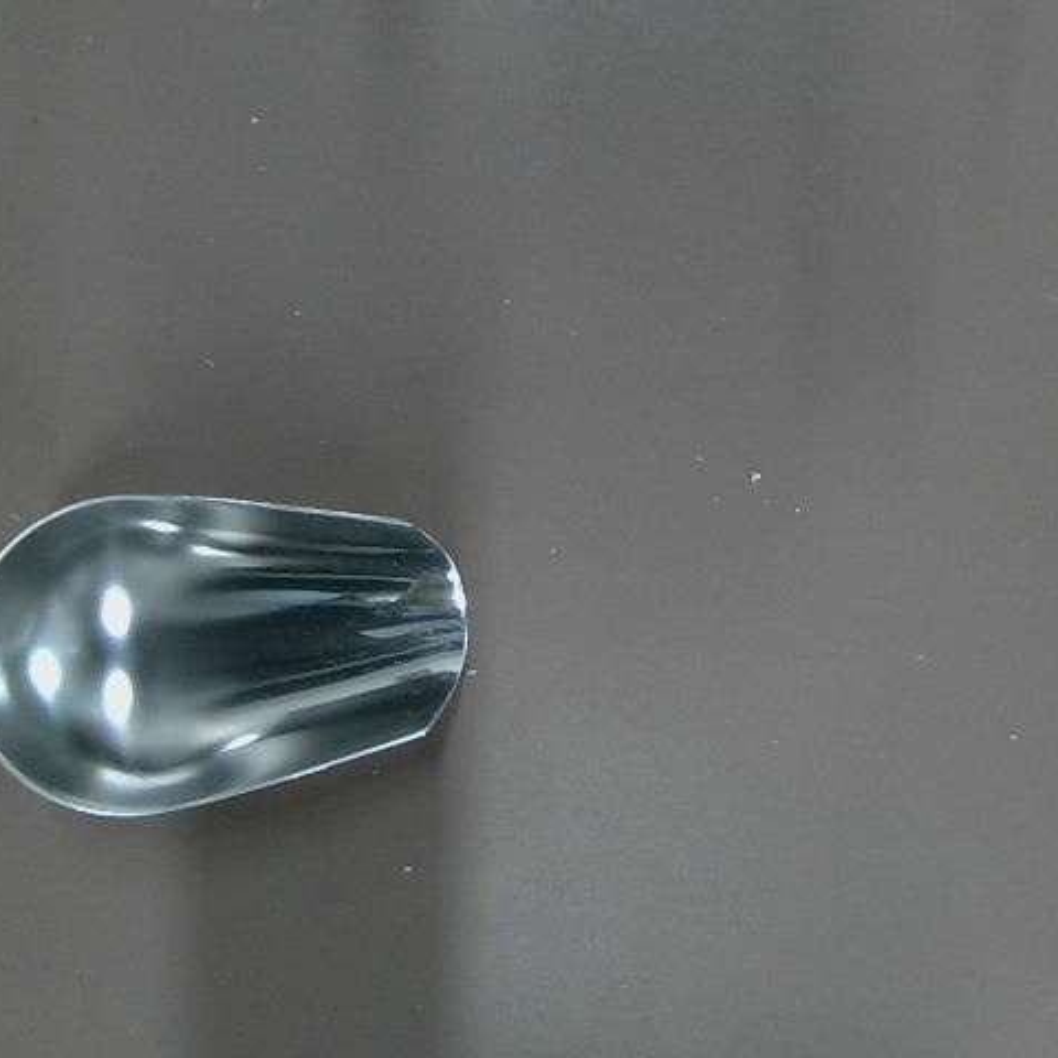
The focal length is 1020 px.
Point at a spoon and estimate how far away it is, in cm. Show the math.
Position in the image: (164, 651)
Edge pixels: (155, 497), (155, 812)
Size in pixels = 812 − 497 = 315 px
Physical size ≈ 9.6 cm
Distance from the camera = focal length × physical size ÷ size in pixels = 1020 × 9.6 ÷ 315 = 31.1 cm
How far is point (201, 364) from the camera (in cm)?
33.9
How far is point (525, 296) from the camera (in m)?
0.332
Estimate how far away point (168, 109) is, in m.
0.334
